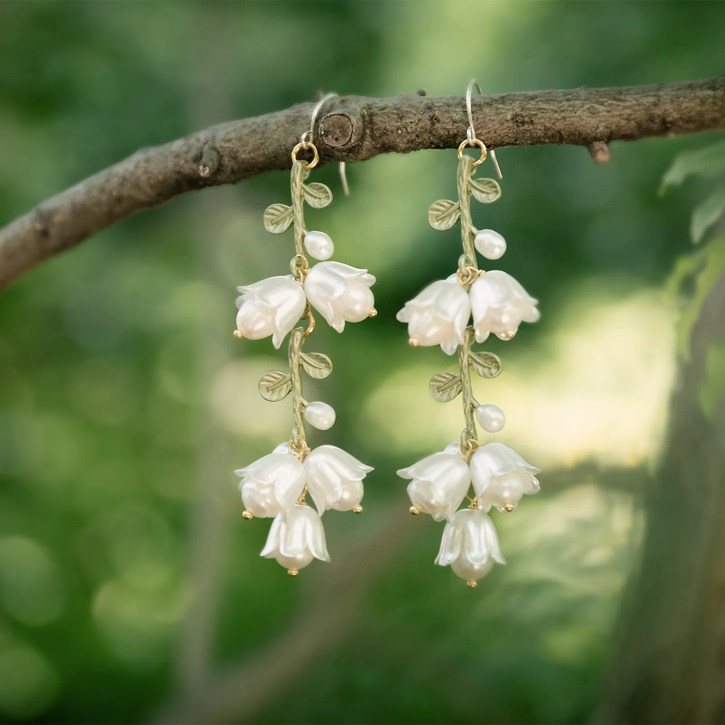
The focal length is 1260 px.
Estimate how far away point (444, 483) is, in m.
0.192
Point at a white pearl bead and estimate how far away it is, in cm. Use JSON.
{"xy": [471, 568], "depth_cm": 19.5}
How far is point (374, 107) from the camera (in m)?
0.201
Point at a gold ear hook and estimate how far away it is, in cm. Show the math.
Pixel: (472, 130)
Edges: (468, 83), (500, 178)
Apparent size = √((500 - 468)² + (178 - 83)²) = 100 px
True size ≈ 1.6 cm
Distance from the camera = focal length · true size / apparent size = 1260 · 1.6 / 100 = 20.2 cm
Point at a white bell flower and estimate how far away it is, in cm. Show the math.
Pixel: (438, 483)
Edges: (417, 513), (457, 446)
Apparent size = √((457 - 417)² + (513 - 446)²) = 78 px
True size ≈ 1.2 cm
Distance from the camera = focal length · true size / apparent size = 1260 · 1.2 / 78 = 19.4 cm
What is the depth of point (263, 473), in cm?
19.4
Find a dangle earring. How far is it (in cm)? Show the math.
Pixel: (455, 334)
Edges: (470, 584), (473, 80)
Apparent size = √((473 - 470)² + (584 - 80)²) = 504 px
True size ≈ 7.7 cm
Distance from the camera = focal length · true size / apparent size = 1260 · 7.7 / 504 = 19.2 cm
